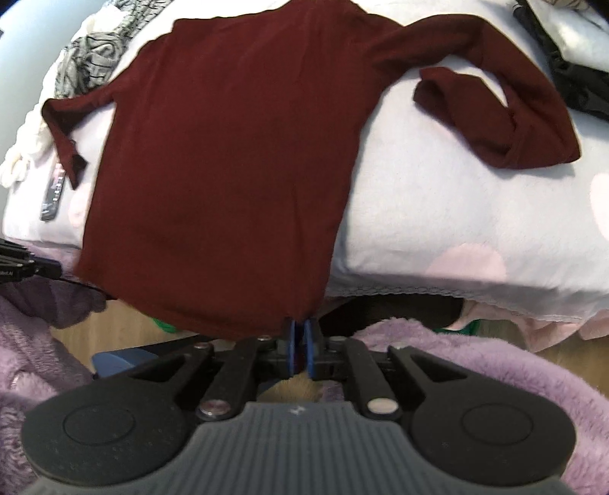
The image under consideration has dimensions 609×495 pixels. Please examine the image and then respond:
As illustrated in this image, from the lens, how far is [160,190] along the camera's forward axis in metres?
0.272

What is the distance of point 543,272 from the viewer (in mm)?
175

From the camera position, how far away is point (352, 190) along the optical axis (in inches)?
8.71

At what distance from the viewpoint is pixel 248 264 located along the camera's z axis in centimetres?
22.4

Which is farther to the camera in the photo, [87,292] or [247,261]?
[87,292]

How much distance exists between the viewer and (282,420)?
0.051 meters

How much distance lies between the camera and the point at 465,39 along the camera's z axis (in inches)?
7.40

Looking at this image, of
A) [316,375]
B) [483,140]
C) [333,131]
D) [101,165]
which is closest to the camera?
[316,375]

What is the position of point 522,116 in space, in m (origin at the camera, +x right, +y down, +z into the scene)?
(0.185, -0.116, 0.160)

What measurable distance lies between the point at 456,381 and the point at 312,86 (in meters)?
0.266

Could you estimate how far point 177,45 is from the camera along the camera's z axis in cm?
32.5

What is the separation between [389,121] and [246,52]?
202 mm

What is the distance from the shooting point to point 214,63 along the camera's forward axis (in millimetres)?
290

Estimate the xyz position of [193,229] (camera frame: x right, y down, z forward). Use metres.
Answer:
(-0.100, -0.025, 0.255)

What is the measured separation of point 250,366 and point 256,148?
0.216m

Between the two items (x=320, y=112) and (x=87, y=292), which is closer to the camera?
(x=320, y=112)

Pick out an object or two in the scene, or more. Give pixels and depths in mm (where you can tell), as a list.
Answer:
- bed [437, 213]: 201 mm
- grey striped garment [91, 57]

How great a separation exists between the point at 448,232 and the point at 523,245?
70 mm
